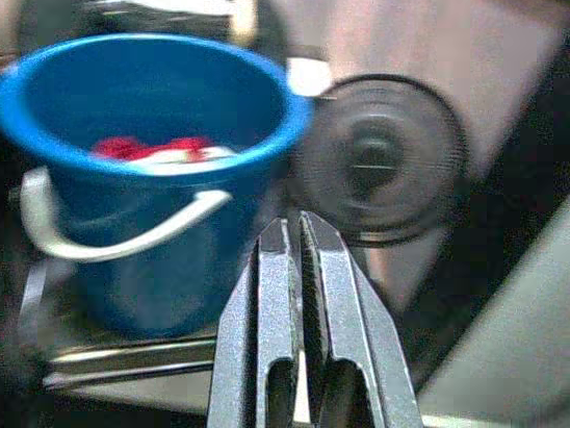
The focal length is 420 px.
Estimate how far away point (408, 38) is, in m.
1.09
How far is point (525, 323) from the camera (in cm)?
59.1
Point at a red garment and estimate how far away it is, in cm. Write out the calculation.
Position in the image: (118, 147)
Edge pixels: (93, 148), (201, 148)
Apparent size = 201 - 93 = 108 px
Actual size: about 14.8 cm
Depth = focal length * actual size / apparent size = 420 * 14.8 / 108 = 57.6 cm
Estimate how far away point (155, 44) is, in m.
0.56
